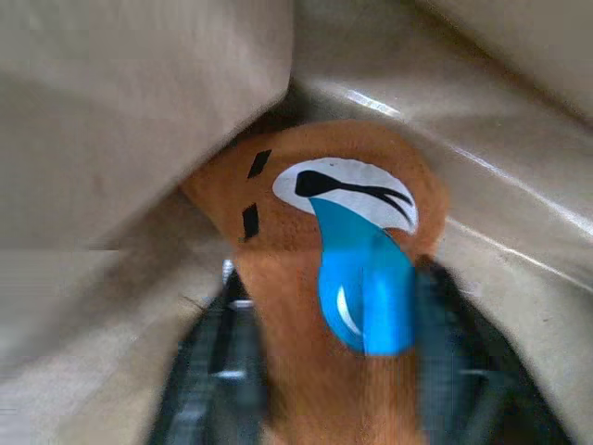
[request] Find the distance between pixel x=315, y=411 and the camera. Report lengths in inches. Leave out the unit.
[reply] 3.1
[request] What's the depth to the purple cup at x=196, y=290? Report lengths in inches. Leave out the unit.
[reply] No purple cup in this image.
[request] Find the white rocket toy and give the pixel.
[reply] Not visible.
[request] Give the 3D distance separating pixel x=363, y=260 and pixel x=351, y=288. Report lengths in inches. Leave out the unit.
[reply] 0.3
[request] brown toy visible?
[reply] Yes.
